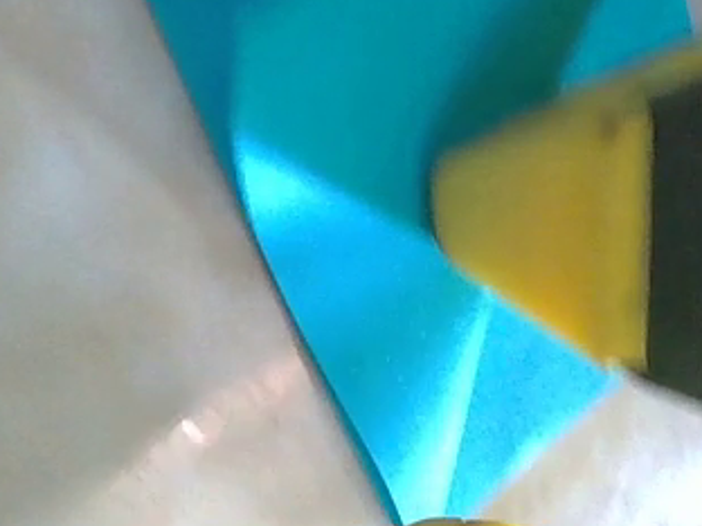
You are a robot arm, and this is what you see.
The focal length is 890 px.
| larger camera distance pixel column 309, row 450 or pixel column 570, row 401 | pixel column 570, row 401 |
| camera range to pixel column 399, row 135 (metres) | 0.13 |
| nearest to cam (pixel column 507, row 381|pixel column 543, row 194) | pixel column 543, row 194 |
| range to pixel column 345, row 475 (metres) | 0.13 |
